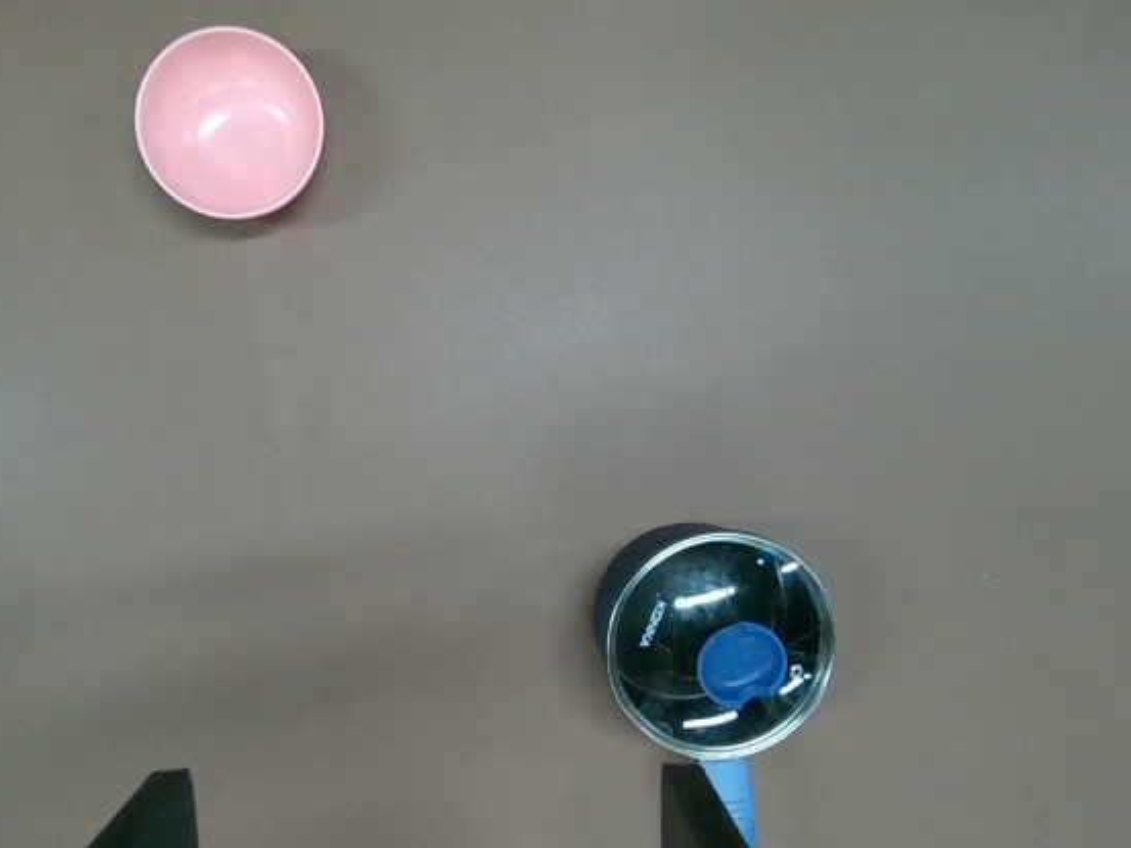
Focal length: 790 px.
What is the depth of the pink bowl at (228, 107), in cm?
58.2
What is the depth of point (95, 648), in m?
0.657
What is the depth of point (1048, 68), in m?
0.623
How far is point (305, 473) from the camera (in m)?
0.645
